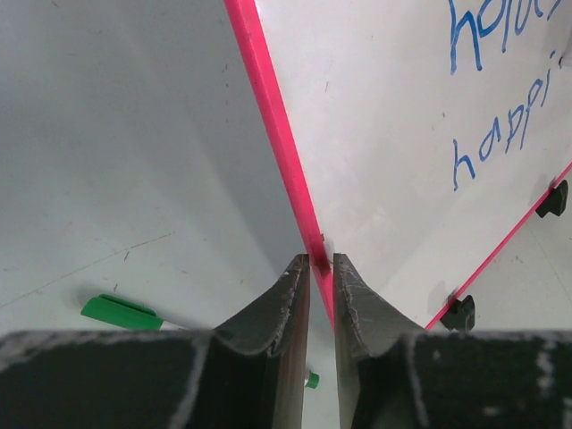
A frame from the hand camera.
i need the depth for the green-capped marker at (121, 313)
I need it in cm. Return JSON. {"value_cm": 25.2}
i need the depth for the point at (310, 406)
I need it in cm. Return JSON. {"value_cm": 24.2}
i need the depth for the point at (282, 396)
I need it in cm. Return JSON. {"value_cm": 6.6}
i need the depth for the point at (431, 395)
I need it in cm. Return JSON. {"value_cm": 3.0}
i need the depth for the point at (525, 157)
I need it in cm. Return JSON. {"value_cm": 25.0}
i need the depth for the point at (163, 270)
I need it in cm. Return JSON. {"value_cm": 26.6}
